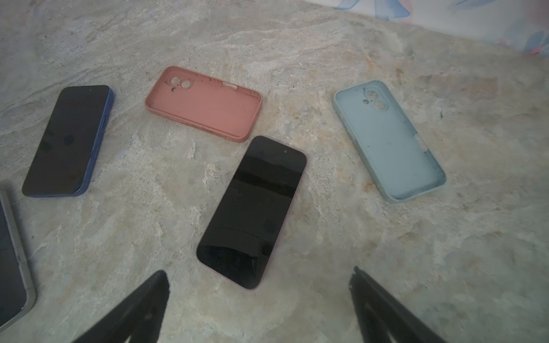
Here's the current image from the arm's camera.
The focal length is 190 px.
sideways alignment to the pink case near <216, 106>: left 2.2 inches
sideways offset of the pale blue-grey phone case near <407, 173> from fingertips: right 6.8 inches
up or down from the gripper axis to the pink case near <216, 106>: up
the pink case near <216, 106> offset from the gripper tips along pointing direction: 8.3 inches
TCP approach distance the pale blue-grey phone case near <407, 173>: 5.3 inches
